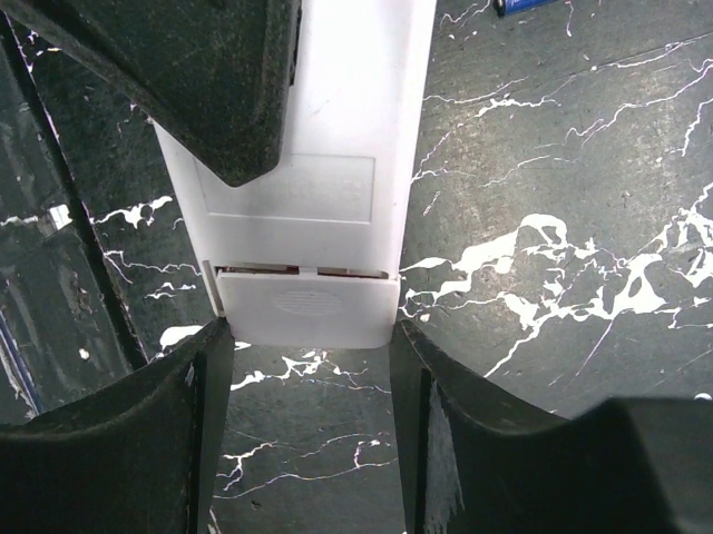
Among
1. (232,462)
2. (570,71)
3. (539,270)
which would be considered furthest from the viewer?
(232,462)

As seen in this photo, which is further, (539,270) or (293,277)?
(539,270)

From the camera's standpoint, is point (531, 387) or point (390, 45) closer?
point (390, 45)

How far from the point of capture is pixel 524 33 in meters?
0.200

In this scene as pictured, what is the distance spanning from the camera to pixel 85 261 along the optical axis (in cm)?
24.1

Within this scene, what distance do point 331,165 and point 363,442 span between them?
191 millimetres

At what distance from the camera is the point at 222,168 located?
0.300 feet

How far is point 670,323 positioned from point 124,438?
23.7 cm

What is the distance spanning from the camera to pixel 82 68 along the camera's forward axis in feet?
0.702

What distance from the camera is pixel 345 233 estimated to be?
0.364ft

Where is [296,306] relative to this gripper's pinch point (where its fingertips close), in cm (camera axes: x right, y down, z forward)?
(-0.2, -0.8, -1.8)

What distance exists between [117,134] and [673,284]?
263 millimetres

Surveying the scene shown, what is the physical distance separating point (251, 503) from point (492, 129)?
0.759 ft

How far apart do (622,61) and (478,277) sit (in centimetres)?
10.6

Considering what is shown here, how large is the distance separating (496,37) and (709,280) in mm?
142

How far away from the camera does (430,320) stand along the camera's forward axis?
9.15 inches

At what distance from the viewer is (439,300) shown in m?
0.230

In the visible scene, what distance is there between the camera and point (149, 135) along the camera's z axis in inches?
8.67

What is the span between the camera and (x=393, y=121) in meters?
0.090

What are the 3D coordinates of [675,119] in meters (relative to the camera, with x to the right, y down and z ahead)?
(0.132, -0.061, 0.204)

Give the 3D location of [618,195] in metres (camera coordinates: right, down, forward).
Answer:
(0.113, -0.031, 0.212)

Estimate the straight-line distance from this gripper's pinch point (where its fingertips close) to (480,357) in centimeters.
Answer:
11.6

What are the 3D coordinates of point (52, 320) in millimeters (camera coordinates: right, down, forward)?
(-162, 29, 249)

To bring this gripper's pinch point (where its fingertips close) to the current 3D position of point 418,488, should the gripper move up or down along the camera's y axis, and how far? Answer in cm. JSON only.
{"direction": "down", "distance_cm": 2.4}

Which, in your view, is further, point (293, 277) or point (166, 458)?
point (293, 277)

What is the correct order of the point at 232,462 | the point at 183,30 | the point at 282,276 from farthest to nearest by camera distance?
the point at 232,462, the point at 282,276, the point at 183,30

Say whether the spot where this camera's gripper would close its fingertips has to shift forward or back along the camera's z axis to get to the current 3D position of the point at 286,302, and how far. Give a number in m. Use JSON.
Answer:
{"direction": "back", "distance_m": 0.020}
